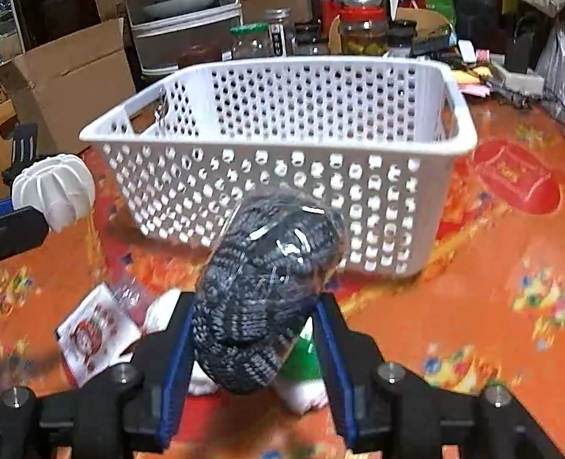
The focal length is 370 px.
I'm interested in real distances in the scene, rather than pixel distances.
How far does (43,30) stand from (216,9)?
66.3cm

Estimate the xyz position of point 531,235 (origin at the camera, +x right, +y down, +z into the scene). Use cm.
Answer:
(24.5, 0.9, 29.9)

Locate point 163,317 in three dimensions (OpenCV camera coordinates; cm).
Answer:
(-8.4, 6.4, 24.8)

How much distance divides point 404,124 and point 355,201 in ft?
0.653

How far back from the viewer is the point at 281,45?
658 mm

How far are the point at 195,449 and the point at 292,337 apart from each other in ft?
0.474

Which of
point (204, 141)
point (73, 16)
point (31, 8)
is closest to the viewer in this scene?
point (204, 141)

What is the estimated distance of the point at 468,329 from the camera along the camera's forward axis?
0.779 ft

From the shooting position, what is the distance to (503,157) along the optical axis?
409 mm

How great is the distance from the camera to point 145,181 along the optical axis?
11.00 inches

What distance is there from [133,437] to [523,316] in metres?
0.279

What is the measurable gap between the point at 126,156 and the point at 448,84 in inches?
10.77

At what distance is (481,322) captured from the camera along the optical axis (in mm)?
240

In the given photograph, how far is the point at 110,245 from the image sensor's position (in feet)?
1.168

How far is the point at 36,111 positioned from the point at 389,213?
0.549 metres

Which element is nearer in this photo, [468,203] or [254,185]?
[254,185]

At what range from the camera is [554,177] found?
36.4 cm

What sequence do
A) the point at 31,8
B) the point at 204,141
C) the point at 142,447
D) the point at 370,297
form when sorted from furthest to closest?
the point at 31,8, the point at 370,297, the point at 204,141, the point at 142,447

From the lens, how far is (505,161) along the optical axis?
402 mm

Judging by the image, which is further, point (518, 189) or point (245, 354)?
point (518, 189)

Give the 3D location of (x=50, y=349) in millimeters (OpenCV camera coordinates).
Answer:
(-194, 106, 254)

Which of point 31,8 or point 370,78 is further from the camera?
point 31,8

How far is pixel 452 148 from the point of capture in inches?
7.31
